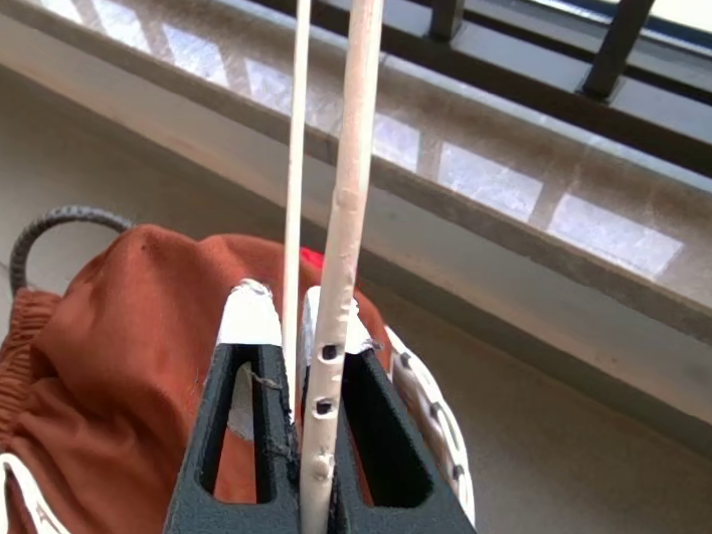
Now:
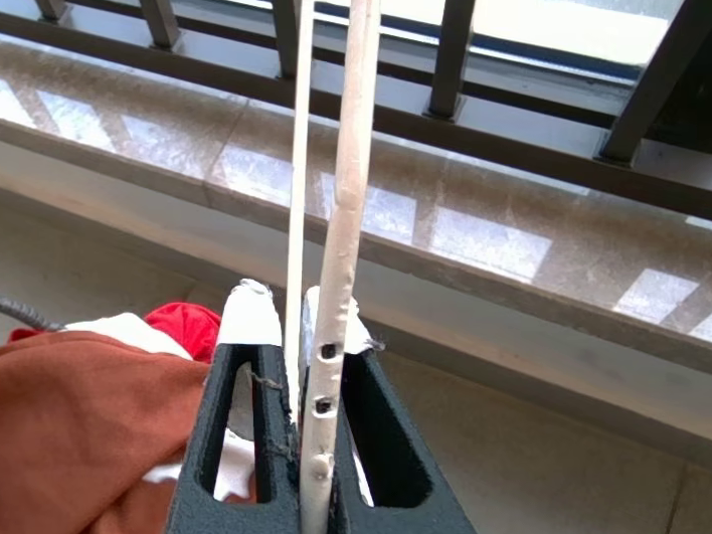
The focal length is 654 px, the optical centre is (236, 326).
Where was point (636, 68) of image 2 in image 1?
out of view
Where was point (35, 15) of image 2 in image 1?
out of view
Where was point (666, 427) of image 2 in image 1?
out of view
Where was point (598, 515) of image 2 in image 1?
out of view
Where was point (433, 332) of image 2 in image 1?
[533, 324]
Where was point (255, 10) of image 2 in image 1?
out of view
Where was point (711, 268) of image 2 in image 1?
out of view
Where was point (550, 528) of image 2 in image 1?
out of view
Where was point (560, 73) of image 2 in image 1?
out of view
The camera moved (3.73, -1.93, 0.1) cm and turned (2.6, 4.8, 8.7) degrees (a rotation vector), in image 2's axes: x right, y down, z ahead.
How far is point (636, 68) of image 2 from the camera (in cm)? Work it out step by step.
Same point in image 1: out of view, so can't triangulate
Estimated depth ≈ 47.8 cm
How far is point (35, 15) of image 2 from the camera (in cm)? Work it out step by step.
Same point in image 1: out of view, so can't triangulate
Estimated depth ≈ 61.3 cm
